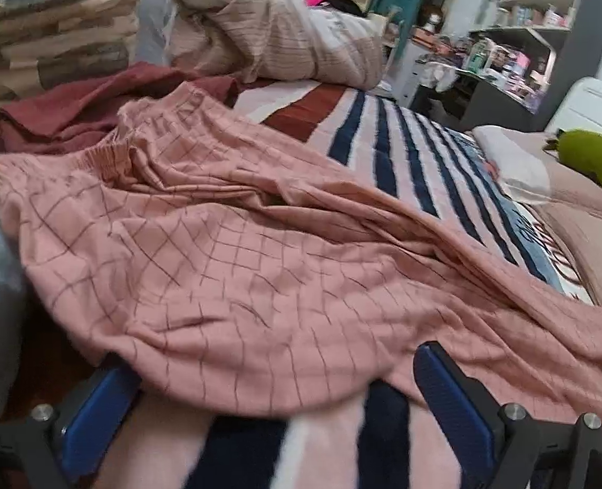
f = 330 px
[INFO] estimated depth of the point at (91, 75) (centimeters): 25.7
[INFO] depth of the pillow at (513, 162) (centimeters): 71.5
